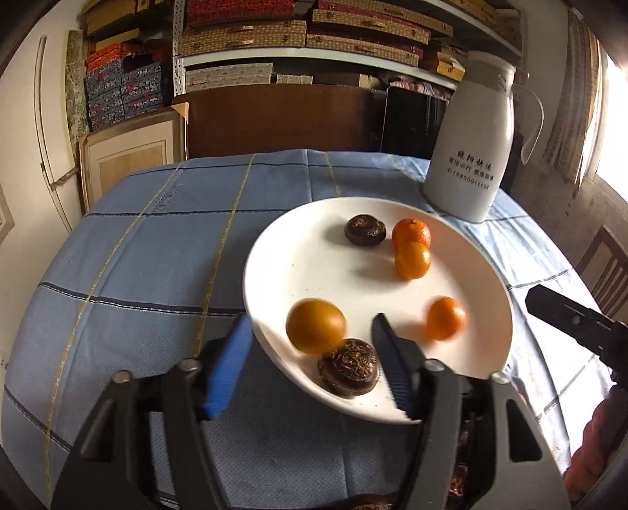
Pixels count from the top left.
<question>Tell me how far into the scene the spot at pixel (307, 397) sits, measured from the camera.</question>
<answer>Roughly 15.1 cm.</answer>
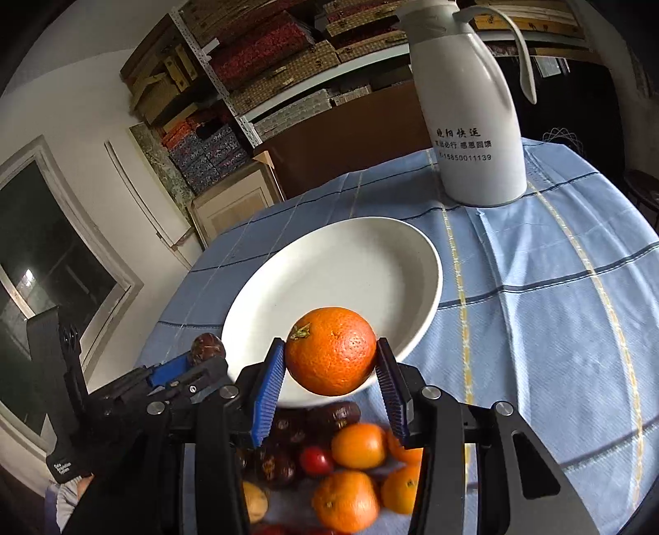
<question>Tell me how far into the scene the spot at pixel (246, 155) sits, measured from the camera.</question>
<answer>Roughly 121.4 cm.</answer>
